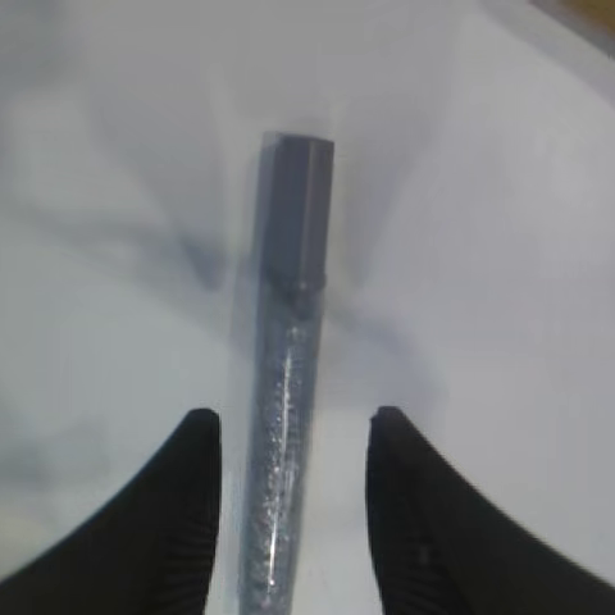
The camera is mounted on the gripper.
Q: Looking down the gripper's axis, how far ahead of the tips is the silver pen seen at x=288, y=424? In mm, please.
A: 29
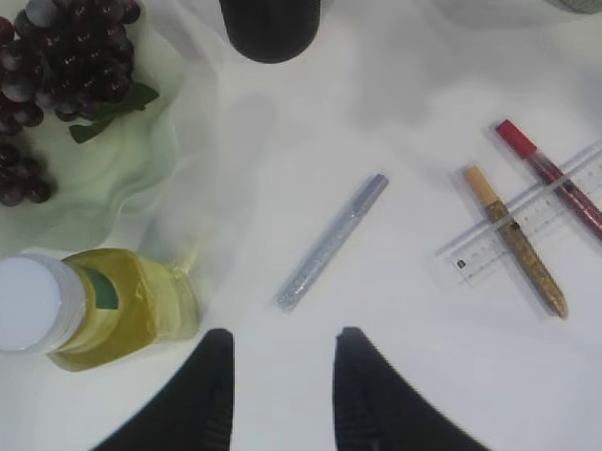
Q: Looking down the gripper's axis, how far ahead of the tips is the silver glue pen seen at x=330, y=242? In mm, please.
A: 264
